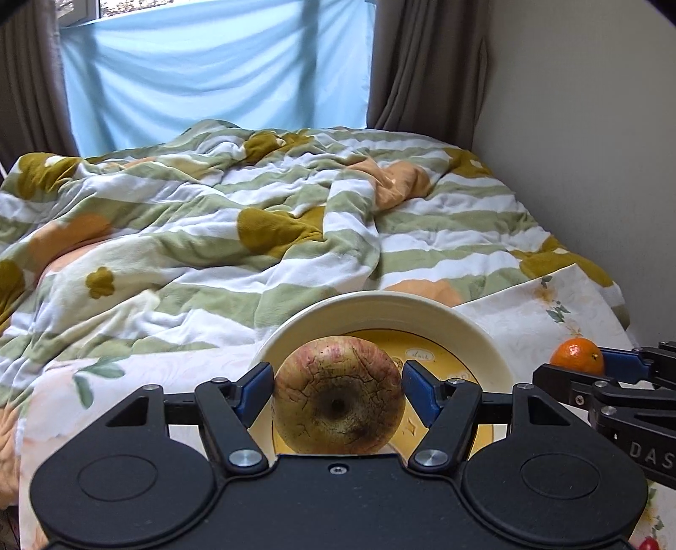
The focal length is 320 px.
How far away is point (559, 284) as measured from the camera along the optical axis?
12.38 inches

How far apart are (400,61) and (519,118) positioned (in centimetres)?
48.8

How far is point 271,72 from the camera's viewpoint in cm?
100.5

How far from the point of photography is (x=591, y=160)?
605mm

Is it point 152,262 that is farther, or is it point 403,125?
point 403,125

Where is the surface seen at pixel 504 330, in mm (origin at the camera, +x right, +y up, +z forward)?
(160, -33, 273)

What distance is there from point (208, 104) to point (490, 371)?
1332mm

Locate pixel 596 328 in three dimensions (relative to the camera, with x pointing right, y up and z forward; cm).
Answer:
(30.1, -3.7, 27.4)

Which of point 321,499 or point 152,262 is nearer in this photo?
point 321,499

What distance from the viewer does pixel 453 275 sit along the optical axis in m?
0.53

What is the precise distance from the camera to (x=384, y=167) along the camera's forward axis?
840 mm

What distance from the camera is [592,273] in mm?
462

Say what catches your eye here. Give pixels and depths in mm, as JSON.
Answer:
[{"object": "large cracked apple", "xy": [337, 396], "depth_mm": 128}, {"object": "orange", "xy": [575, 356], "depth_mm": 129}, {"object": "cream bowl", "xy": [380, 309], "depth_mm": 249}]

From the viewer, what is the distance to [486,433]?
192 mm

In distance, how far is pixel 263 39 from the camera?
35.08 inches

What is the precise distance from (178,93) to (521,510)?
1422 mm

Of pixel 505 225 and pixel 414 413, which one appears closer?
pixel 414 413

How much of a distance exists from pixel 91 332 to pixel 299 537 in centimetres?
59.1
